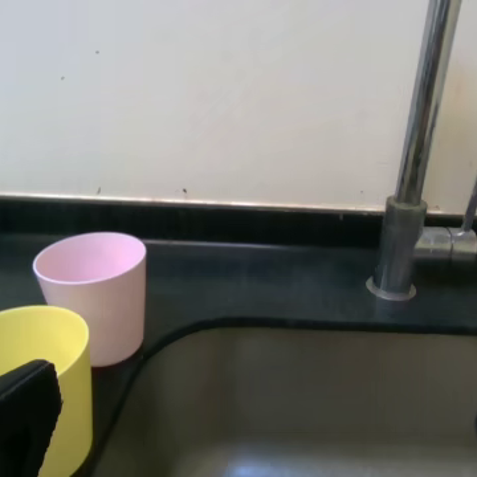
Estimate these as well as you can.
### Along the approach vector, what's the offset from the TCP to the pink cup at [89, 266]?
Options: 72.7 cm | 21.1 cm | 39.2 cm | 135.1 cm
21.1 cm

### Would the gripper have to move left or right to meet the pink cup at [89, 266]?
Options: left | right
left

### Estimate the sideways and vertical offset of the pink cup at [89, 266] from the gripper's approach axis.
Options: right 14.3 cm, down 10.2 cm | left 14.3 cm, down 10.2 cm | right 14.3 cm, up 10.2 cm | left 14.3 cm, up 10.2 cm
left 14.3 cm, down 10.2 cm

